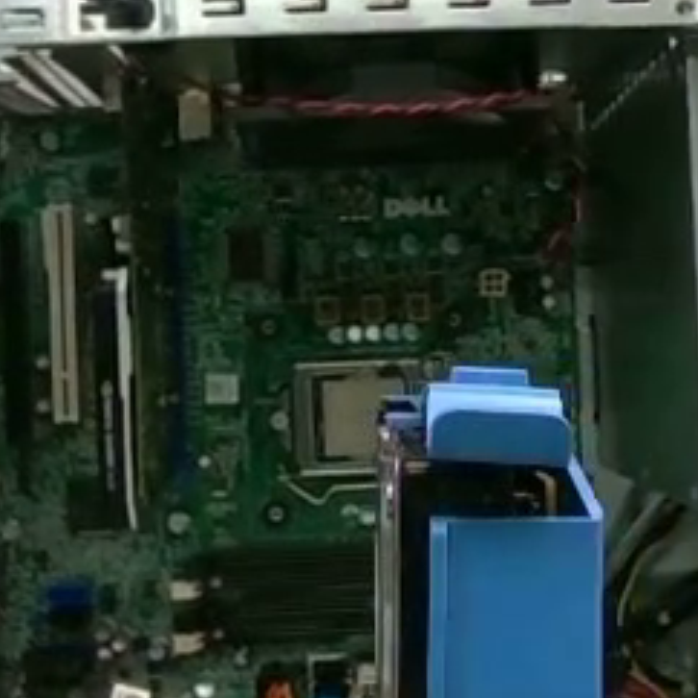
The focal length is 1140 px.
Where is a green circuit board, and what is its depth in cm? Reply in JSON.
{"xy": [194, 312], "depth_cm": 45.6}
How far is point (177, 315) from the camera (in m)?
0.449
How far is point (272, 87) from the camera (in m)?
0.323
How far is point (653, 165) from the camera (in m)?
0.368
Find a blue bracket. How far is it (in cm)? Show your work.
Pixel: (514, 581)
Edge pixels: (430, 556), (601, 553)
Size in the image = sqrt((601 - 430)^2 + (556 - 553)^2) = 171 px
Real size: about 1.9 cm
Distance = focal length * real size / size in the image = 1140 * 1.9 / 171 = 12.7 cm
